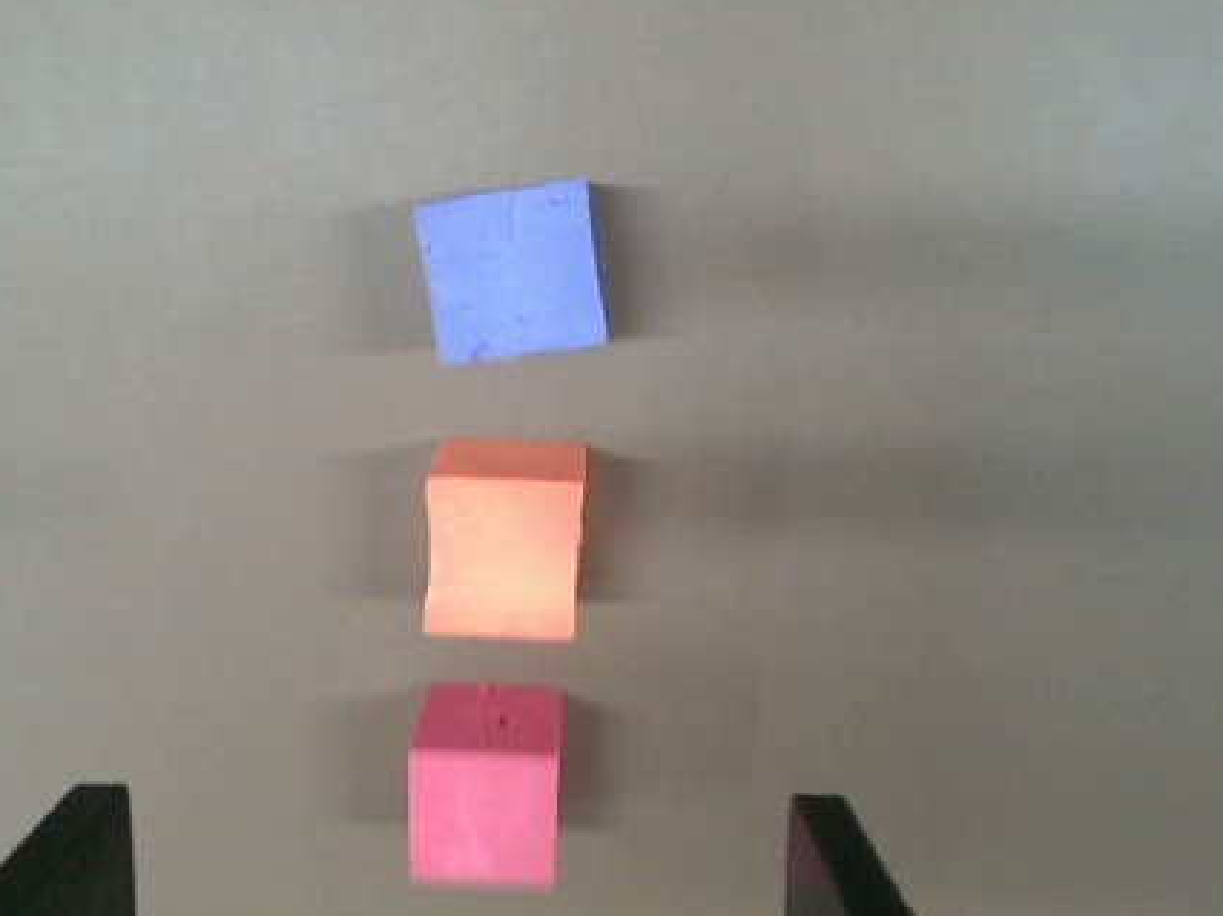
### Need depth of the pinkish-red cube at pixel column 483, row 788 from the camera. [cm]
44.6

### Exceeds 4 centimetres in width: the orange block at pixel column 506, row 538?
yep

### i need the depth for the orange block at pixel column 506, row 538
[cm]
42.0

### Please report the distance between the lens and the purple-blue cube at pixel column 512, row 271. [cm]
39.5

